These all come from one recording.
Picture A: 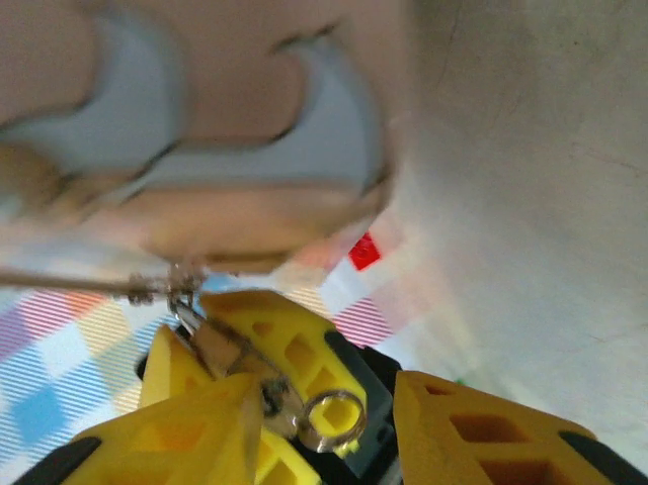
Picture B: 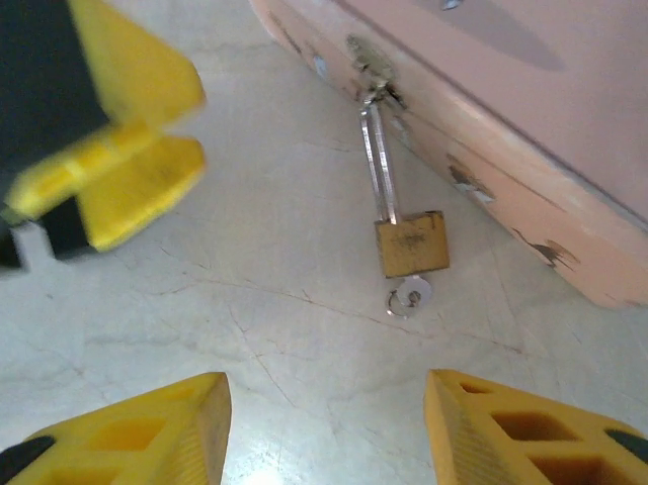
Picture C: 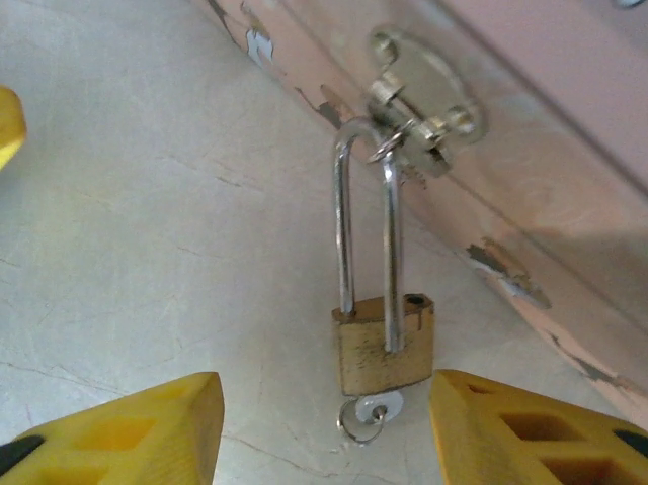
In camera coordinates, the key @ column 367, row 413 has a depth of 5.1 inches.
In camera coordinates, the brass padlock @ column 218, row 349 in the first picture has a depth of 4.0 inches.
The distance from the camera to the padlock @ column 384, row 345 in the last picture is 4.4 inches.
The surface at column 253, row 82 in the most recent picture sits 5.5 inches from the camera.
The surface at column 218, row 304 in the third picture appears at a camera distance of 5.3 inches.
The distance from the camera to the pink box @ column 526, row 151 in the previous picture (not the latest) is 4.1 inches.
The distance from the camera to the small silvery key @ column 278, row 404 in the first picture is 3.9 inches.
